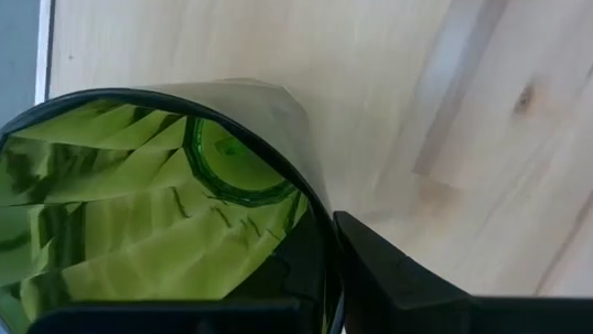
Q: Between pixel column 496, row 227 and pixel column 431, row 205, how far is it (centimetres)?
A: 5.1
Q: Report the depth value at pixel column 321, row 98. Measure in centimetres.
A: 20.4
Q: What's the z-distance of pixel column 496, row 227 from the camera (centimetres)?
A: 26.5
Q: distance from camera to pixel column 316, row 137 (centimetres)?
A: 21.1
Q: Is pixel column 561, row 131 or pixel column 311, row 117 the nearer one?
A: pixel column 311, row 117
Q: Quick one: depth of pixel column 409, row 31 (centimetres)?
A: 18.8
